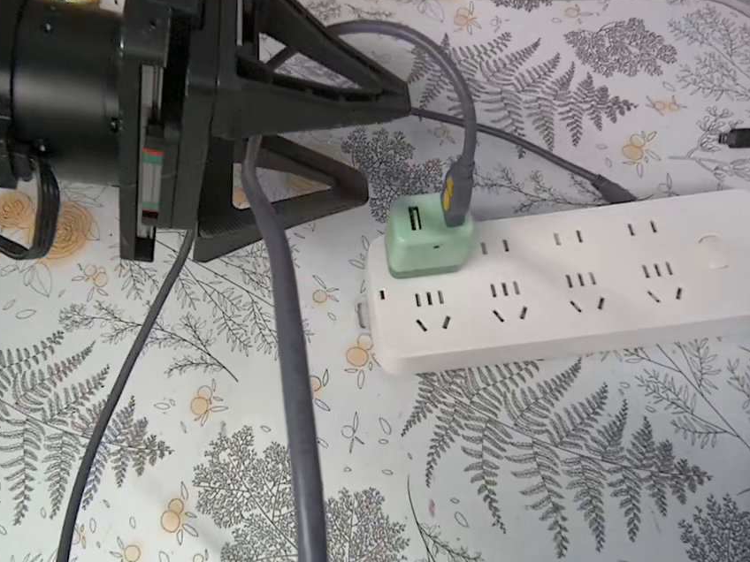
Please check if the small green charger's width goes beyond 10 centimetres. Answer yes or no.
No.
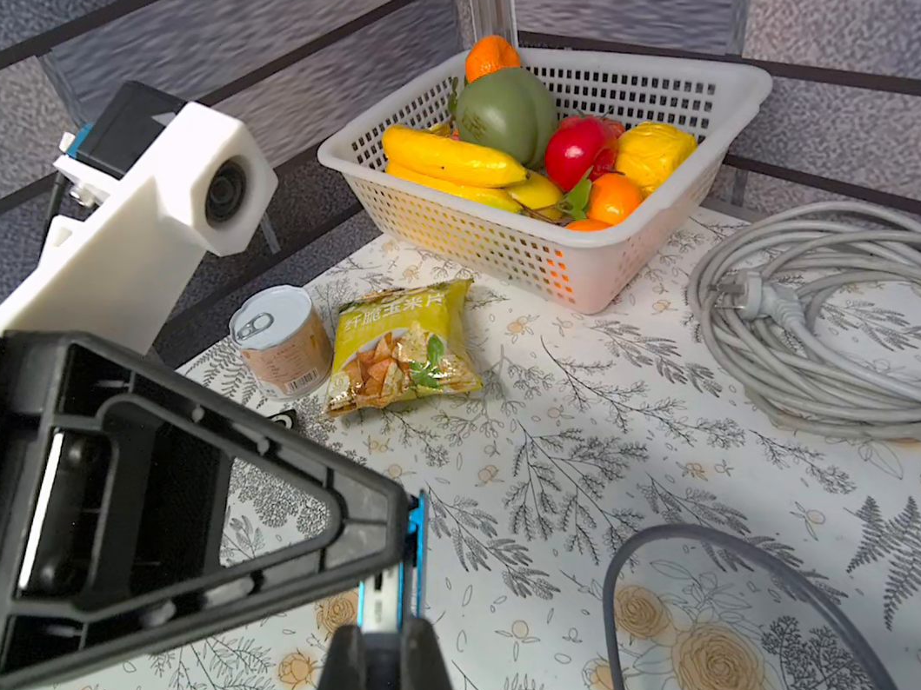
Please check if the can's width goes beyond 4 centimetres. Answer yes or no.
Yes.
